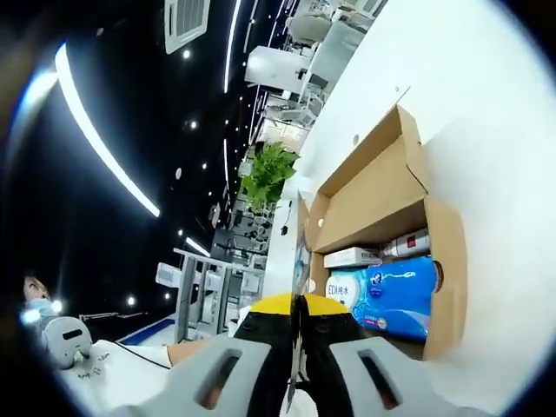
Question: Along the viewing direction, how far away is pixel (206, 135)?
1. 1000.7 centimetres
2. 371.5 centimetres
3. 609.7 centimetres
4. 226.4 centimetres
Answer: 2

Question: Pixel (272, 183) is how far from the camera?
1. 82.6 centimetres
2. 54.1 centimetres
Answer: 1

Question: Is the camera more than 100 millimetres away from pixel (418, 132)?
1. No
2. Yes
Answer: 2

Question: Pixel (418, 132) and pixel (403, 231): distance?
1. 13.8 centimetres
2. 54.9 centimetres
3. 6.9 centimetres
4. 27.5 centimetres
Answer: 1

